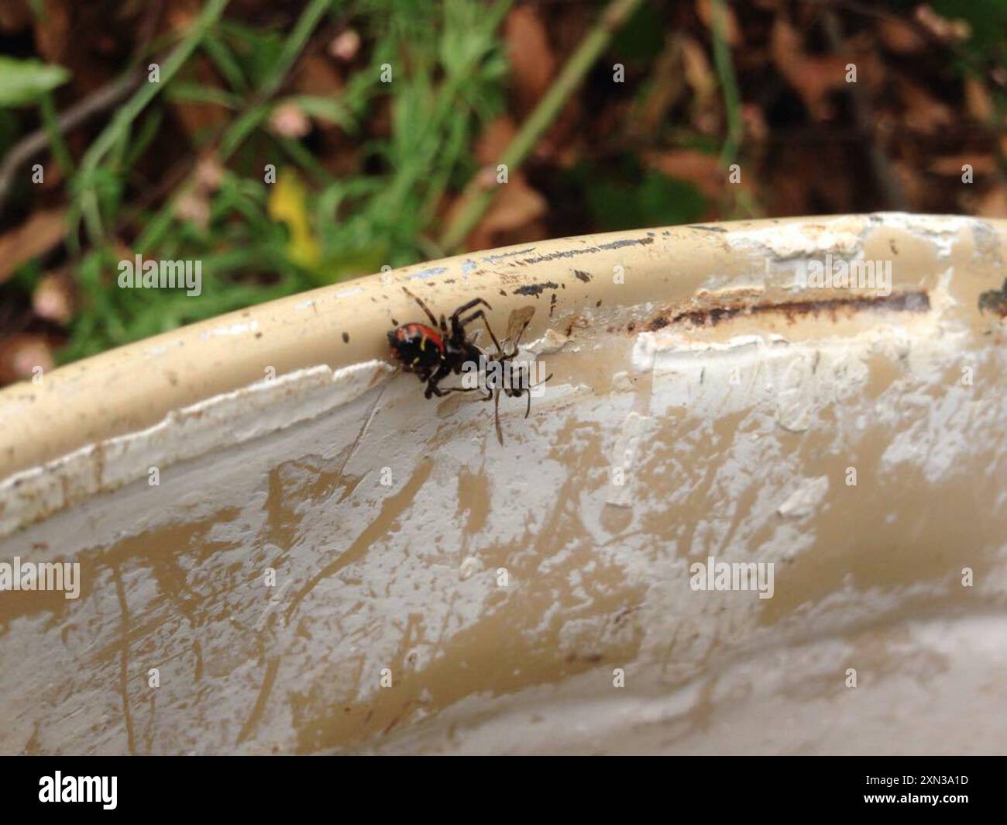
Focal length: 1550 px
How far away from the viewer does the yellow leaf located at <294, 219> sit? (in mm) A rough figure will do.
Around 286 mm
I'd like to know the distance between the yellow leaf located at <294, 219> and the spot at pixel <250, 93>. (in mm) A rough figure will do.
Around 29 mm
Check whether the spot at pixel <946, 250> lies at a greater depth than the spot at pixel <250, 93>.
No
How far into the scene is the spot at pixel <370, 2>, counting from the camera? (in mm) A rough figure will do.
Around 295 mm
